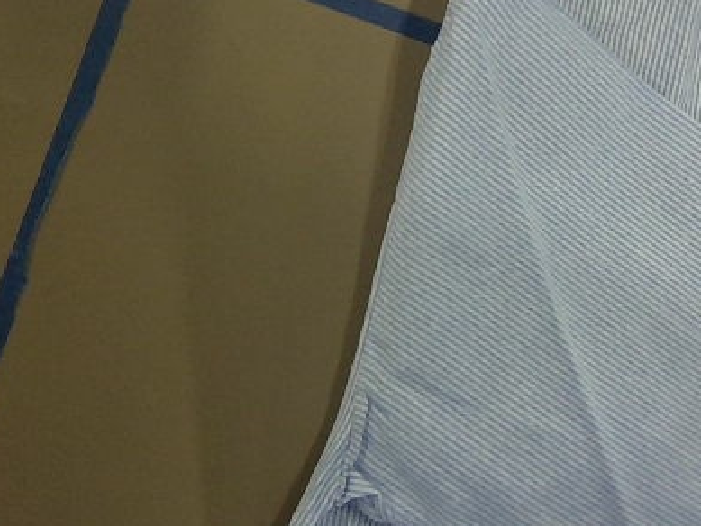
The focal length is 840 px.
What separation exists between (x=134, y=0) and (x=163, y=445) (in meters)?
0.175

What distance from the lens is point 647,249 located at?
1.138 feet

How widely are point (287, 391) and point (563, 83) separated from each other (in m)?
0.170

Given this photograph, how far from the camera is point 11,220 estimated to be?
13.04 inches

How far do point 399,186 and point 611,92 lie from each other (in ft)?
0.326

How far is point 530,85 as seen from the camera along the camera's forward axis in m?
0.343

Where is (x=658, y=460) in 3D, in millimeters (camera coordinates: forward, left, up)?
(348, -129, -82)

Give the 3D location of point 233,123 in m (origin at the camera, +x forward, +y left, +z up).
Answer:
(0.336, 0.047, 0.056)

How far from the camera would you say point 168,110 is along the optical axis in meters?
0.335

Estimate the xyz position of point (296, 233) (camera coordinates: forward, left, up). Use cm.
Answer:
(33.9, 2.2, 1.2)

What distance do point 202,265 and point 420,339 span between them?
92 mm

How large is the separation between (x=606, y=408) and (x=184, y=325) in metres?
0.175

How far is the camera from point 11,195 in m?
0.331

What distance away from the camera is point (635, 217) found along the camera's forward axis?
1.138 feet

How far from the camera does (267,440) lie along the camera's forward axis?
339 mm

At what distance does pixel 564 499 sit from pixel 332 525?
9.5 cm

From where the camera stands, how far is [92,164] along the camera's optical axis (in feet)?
1.092

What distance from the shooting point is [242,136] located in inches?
13.25
